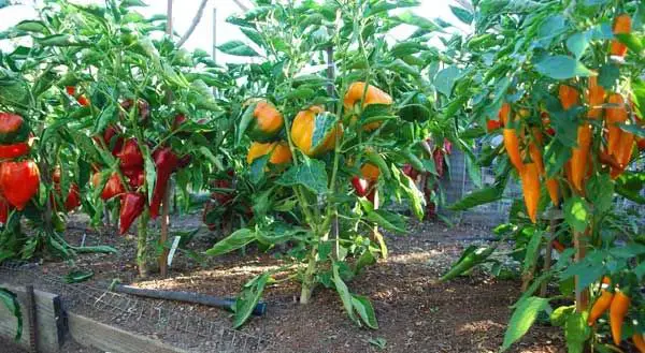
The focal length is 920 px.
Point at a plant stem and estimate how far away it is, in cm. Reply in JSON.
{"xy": [142, 244], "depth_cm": 252.3}
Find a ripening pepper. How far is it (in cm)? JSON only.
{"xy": [162, 176], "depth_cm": 238.4}
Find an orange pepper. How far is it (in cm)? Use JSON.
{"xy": [531, 189], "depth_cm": 180.5}
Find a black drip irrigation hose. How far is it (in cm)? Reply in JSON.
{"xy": [187, 297], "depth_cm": 232.7}
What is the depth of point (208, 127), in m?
2.370
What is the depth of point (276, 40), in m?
2.123
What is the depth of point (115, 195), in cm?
242.5
